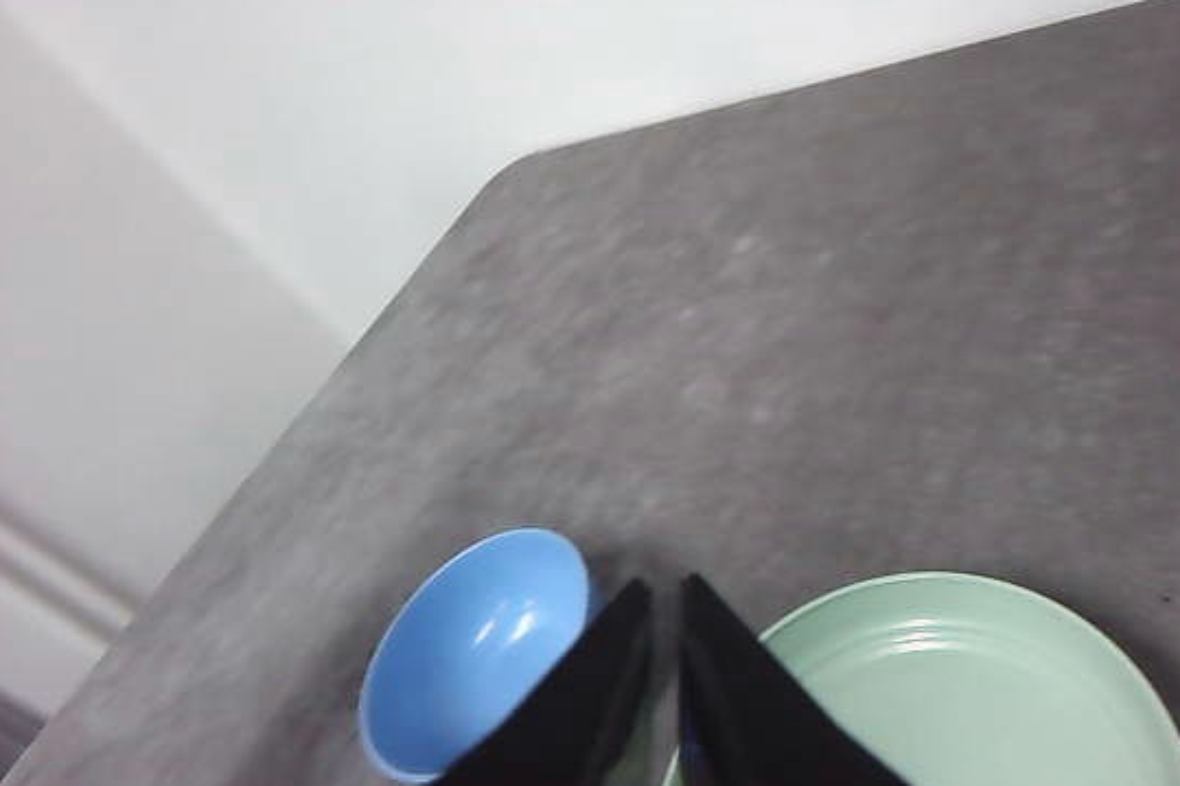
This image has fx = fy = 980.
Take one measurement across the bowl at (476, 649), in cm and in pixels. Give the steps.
Actual span ≈ 13.6 cm
Edges: (366, 749), (572, 543)
Span in pixels = √((572 − 366)² + (749 − 543)²) = 291 px
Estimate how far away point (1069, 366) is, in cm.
47.9
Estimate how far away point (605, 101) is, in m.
0.951
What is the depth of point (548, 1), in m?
0.881
